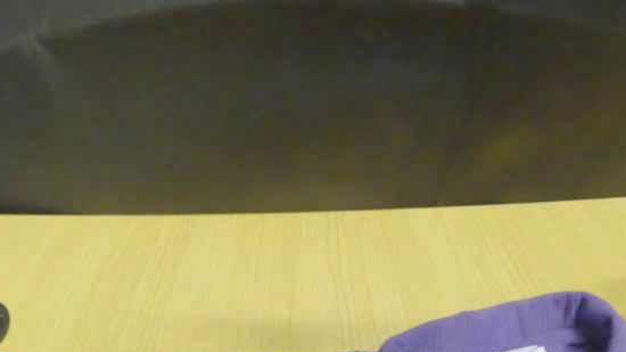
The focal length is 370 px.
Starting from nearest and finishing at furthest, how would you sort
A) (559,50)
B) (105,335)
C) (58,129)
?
(105,335) → (559,50) → (58,129)

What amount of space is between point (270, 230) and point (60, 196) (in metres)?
0.219

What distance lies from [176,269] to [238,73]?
0.524 feet

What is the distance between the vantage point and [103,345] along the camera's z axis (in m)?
0.178

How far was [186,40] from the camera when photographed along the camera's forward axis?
0.723 feet

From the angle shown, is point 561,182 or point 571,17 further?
point 561,182

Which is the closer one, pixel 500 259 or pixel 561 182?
pixel 500 259

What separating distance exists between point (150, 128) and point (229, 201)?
0.094m

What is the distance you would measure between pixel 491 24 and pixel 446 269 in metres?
0.198

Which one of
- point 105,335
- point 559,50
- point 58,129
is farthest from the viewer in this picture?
point 58,129

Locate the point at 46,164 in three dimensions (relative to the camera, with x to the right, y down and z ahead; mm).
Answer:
(-252, -17, 276)

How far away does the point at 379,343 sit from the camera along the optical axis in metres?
0.187

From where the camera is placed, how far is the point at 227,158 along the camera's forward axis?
0.899 feet

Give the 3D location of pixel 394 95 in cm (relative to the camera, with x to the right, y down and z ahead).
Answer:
(5.6, -6.5, 24.4)

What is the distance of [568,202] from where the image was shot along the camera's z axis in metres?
0.294

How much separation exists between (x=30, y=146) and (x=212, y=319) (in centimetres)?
25.2

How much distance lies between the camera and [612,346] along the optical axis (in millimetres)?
139

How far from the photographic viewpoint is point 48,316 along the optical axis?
0.631 ft

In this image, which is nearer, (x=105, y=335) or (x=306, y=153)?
(x=105, y=335)

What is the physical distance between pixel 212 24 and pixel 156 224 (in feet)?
0.597

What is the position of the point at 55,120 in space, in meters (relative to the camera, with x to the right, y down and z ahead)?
(-0.220, -0.058, 0.251)

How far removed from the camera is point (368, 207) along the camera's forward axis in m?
0.302

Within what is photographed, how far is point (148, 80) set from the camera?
0.774 feet
